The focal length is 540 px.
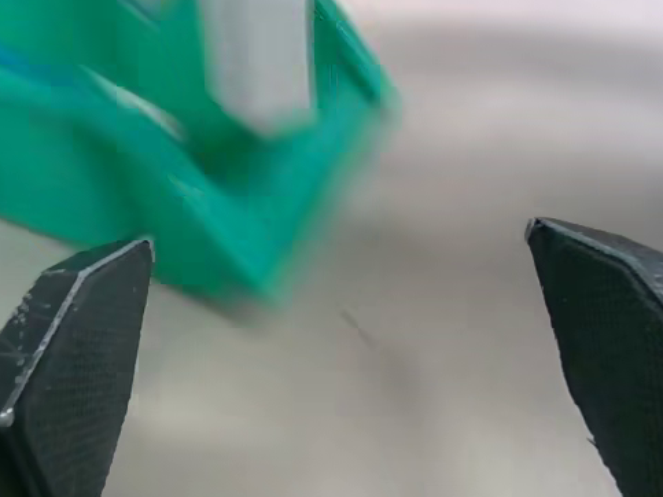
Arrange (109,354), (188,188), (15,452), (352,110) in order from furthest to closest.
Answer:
(352,110)
(188,188)
(109,354)
(15,452)

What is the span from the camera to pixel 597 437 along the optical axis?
0.08 metres

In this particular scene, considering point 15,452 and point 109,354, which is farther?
point 109,354

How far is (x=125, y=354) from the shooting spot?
0.272 feet

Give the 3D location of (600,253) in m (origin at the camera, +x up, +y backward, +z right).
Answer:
(-0.001, -0.081, 0.039)

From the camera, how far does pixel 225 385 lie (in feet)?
0.49

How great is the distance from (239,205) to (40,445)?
108 mm

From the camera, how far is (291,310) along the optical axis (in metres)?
0.17

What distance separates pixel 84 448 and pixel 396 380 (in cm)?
9.8

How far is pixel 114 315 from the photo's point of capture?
7.8cm

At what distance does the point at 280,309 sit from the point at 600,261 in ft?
0.35

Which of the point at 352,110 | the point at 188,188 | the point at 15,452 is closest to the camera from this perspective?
the point at 15,452

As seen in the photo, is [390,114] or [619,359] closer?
[619,359]

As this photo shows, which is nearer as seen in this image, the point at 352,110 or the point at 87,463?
the point at 87,463

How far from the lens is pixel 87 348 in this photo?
6.9cm

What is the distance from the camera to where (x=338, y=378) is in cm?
15.4

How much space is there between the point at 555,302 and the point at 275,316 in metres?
0.09

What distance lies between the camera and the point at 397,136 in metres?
0.25

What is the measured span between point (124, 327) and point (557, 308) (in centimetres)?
7.1

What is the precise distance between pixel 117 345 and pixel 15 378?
0.075 ft

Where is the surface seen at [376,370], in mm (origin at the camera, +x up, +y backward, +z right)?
(-34, -155, 12)

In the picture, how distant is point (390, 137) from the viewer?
24.6 cm

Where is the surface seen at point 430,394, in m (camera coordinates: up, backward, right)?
(-0.038, -0.146, 0.026)
